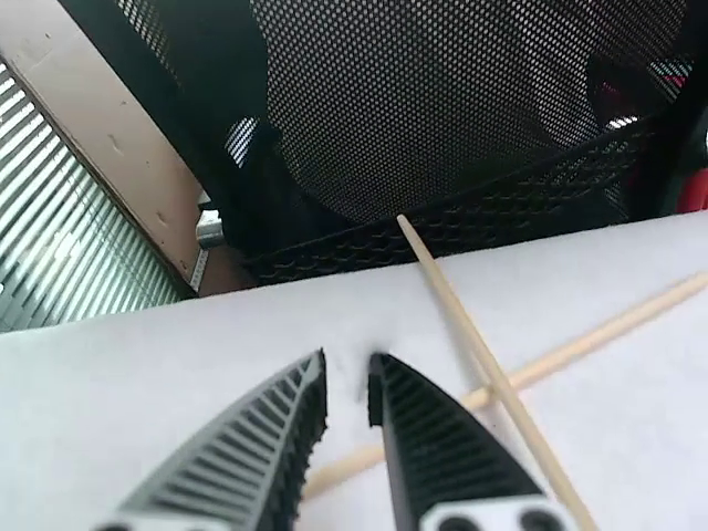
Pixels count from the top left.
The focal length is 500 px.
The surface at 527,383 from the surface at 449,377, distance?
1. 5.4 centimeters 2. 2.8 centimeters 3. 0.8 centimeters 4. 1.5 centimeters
2.
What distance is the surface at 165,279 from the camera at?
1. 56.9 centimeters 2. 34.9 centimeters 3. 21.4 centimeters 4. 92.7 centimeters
4.
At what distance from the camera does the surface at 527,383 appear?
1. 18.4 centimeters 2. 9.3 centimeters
1.
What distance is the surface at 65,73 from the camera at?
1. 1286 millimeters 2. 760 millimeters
2.
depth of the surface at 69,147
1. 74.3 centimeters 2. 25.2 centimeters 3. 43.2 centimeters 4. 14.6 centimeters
1.
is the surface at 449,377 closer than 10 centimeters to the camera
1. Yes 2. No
2.
